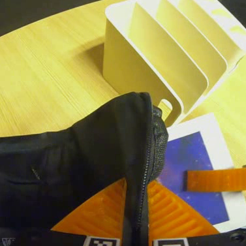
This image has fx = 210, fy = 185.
<question>I want the one farther from the camera, the point at 140,197 or the point at 78,106.</question>
<answer>the point at 78,106</answer>
<question>I want the one farther from the camera, the point at 23,88 or the point at 143,221.</question>
<answer>the point at 23,88</answer>
<question>I want the one farther from the camera, the point at 216,106 or the point at 34,111.</question>
<answer>the point at 216,106</answer>
<question>I want the one farther from the camera, the point at 86,207 or the desk at 11,71.</question>
<answer>the desk at 11,71</answer>
